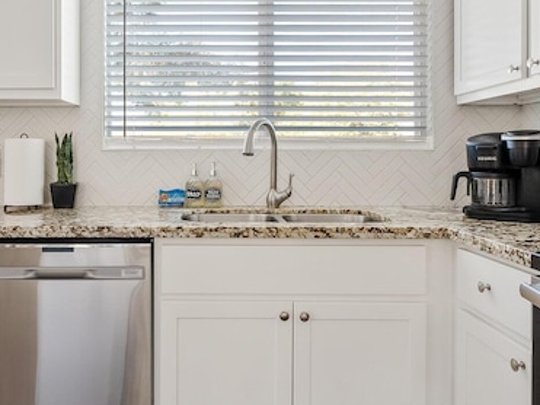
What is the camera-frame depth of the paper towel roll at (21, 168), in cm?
229.7
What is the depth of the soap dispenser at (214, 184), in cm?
242.4
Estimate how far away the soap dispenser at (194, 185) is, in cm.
240.4
